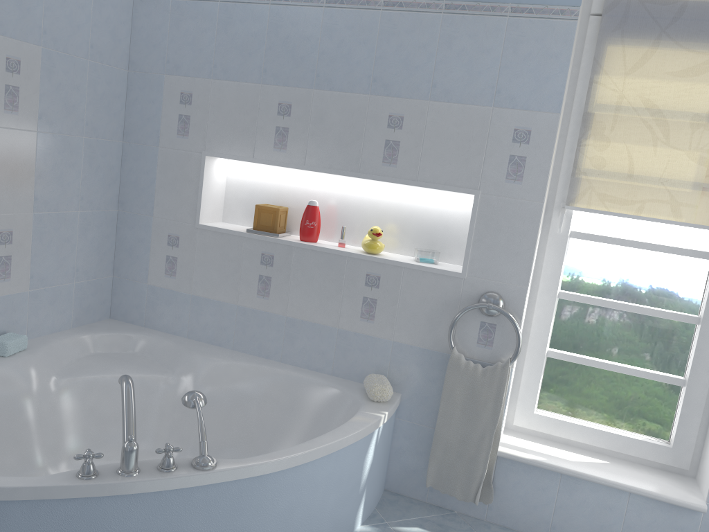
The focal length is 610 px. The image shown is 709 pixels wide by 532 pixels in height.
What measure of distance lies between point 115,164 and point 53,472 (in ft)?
4.62

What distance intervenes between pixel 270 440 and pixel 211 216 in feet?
3.56

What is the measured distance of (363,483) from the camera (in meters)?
2.35

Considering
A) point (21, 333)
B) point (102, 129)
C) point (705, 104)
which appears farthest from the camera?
point (102, 129)

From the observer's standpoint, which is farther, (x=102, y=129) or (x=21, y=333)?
(x=102, y=129)

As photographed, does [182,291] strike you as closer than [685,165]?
No

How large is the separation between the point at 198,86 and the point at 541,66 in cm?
150

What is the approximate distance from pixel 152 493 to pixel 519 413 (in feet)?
5.18

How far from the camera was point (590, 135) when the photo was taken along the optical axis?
7.95 feet

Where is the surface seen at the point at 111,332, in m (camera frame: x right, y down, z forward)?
(-1.16, 0.31, 2.92)

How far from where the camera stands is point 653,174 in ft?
7.74

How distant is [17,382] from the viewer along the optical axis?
2.37 meters

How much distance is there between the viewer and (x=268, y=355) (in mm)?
2824

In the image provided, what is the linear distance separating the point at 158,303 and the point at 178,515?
4.64 feet

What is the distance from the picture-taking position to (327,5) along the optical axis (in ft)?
8.36

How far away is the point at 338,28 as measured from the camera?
2.55m

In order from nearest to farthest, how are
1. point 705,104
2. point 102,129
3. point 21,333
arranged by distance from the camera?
1. point 705,104
2. point 21,333
3. point 102,129

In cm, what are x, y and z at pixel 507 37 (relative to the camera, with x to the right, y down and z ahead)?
(58, -86, 232)

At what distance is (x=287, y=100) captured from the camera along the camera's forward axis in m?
2.66

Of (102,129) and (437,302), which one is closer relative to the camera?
(437,302)

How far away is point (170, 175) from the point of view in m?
2.90

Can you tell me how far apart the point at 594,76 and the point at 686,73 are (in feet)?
1.05

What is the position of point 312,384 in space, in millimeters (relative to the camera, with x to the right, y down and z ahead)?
(-182, 516, 2669)
